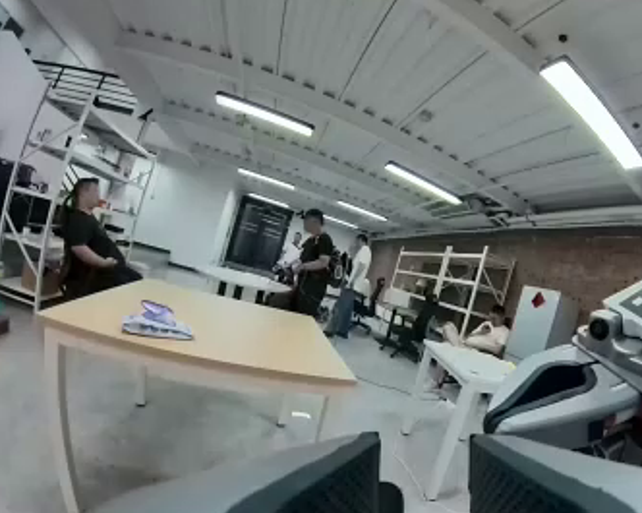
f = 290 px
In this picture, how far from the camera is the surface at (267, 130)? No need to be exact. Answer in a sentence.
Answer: From where the picture was taken, the surface at (267, 130) is about 515 cm away.
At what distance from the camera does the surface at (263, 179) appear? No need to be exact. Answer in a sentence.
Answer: The z-distance from the camera to the surface at (263, 179) is 667 cm.
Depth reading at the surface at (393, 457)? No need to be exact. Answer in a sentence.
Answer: The distance from the camera to the surface at (393, 457) is 167 cm.
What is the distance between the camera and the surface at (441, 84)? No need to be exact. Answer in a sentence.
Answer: Relative to the camera, the surface at (441, 84) sits at a depth of 238 cm.
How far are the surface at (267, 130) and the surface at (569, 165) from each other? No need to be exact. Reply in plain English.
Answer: Straight-line distance, the surface at (267, 130) to the surface at (569, 165): 465 cm.
